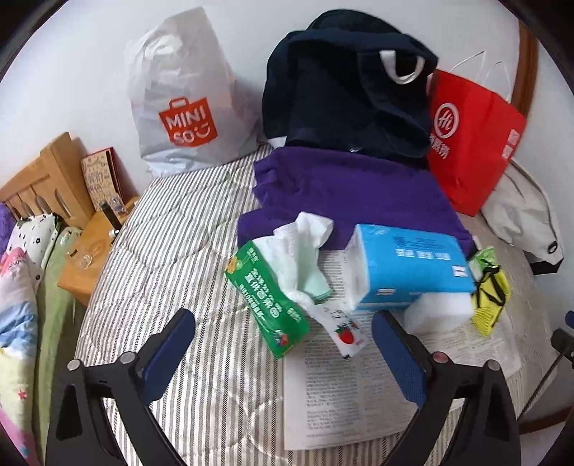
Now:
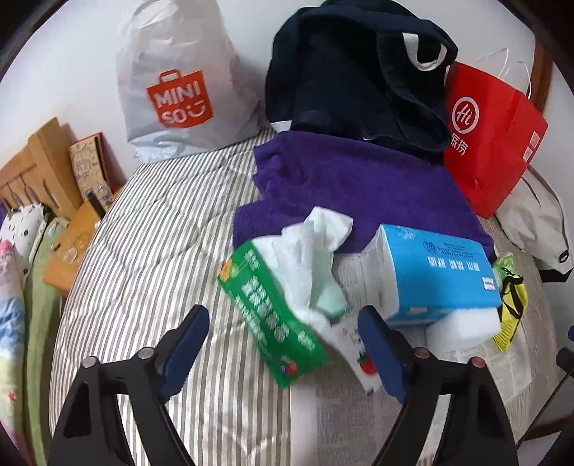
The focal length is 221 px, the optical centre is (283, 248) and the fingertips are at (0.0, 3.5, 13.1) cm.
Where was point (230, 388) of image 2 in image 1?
[235, 358]
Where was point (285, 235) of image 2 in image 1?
[277, 234]
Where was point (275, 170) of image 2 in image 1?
[271, 182]
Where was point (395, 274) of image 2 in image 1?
[367, 263]
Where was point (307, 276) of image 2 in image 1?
[294, 265]
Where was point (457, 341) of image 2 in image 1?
[431, 323]
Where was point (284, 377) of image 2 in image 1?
[278, 347]
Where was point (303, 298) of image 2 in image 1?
[291, 282]
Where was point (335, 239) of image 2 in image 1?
[318, 237]
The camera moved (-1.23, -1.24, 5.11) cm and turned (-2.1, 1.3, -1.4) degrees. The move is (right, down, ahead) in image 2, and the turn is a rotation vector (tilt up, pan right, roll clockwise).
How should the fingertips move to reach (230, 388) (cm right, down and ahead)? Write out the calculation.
In image 1: (235, 358)
Lens distortion: too large to triangulate
Estimated depth ≈ 15.0 cm
Right of the camera ≈ -4.3 cm
Down from the camera ≈ 11.3 cm
Offset = (right, down, depth) − fingertips = (-4.3, 11.3, 15.0) − (0.0, 3.5, 13.1) = (-4.3, 7.8, 1.9) cm
Between the fingers? no
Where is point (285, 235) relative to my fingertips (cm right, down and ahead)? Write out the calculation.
In image 1: (277, 234)
Lens distortion: small
Without the rotation = (277, 234) rotated by (2.1, -1.3, 1.4) degrees = (272, 226)
Parallax in x = 272 − 285 = -13 px
Pixels from centre = 272 − 283 = -11 px
Depth = (focal length × move right − pixels from centre × move ahead) ÷ parallax = (221 × (-1.23) − (-11) × 5.11) ÷ (-13) = (-271.83 − (-56.21)) ÷ (-13) = -215.62 ÷ (-13) = 16.6 cm
Right of the camera = (x − centre x) × depth ÷ focal length = (285 − 283) × 16.6 ÷ 221 = 0.2 cm
Down from the camera = (y − centre y) × depth ÷ focal length = (235 − 248) × 16.6 ÷ 221 = -1.0 cm
Offset = (right, down, depth) − fingertips = (0.2, -1.0, 16.6) − (0.0, 3.5, 13.1) = (0.2, -4.5, 3.5) cm
Between the fingers? no
